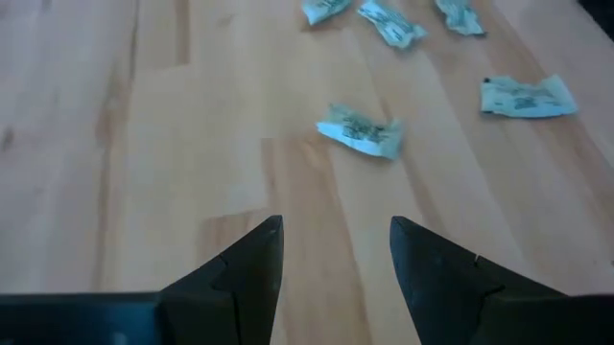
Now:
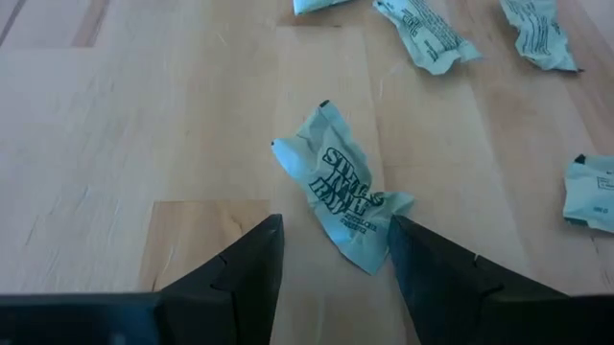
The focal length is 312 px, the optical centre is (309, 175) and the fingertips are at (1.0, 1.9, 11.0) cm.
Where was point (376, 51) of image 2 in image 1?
[364, 40]
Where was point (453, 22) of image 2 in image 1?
[407, 16]
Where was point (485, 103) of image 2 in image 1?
[435, 61]
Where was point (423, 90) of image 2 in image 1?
[397, 59]
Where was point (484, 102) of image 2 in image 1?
[434, 60]
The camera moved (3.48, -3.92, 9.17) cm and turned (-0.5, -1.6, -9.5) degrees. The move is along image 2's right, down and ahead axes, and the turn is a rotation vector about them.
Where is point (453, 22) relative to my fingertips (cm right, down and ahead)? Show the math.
In image 1: (407, 16)
Lens distortion: small, but the shift is too small to rely on once the turn is undone
Depth: about 15.6 cm
Right of the camera = (x - centre x) * depth / focal length = (453 - 309) * 15.6 / 312 = 7.2 cm
Down from the camera = (y - centre y) * depth / focal length = (22 - 175) * 15.6 / 312 = -7.6 cm
From the fingertips = (right, down, depth) - fingertips = (7.2, -7.6, 15.6) - (1.0, 1.9, 11.0) = (6.2, -9.5, 4.6) cm
If I closed now, would that point be between the fingertips? no
